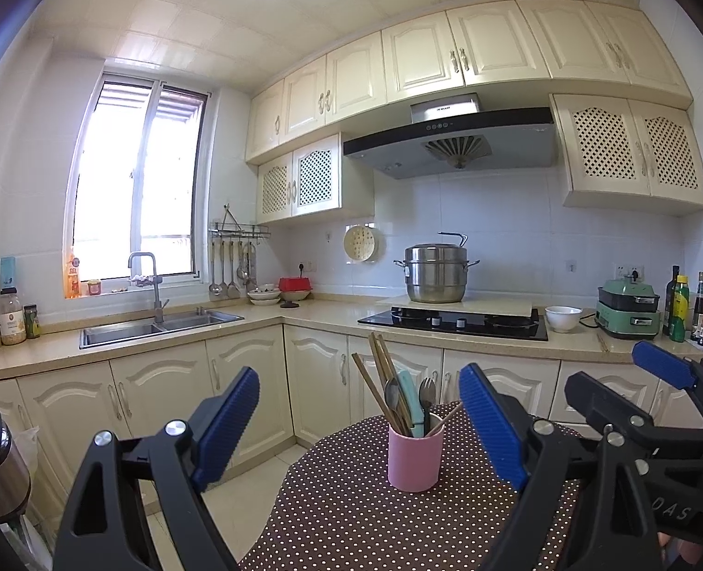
What depth does the camera see the spot at pixel (x=376, y=271) at, in metres?
1.71m.
Is the spot at pixel (x=338, y=202) in excess of 1m from the lens? Write 1 for yes and 0 for no.
1
Pick the nearer of the spot at pixel (x=344, y=339) and the spot at pixel (x=311, y=431).
The spot at pixel (x=344, y=339).
Which has the larger distance to the camera, the spot at pixel (x=298, y=345) or the spot at pixel (x=260, y=260)?
The spot at pixel (x=260, y=260).
So is the spot at pixel (x=183, y=192) further from the camera than 2.6m, would you say? Write 1 for yes and 0 for no.
0
The spot at pixel (x=376, y=271) to the spot at pixel (x=260, y=260), how far, in metres?
0.80m.
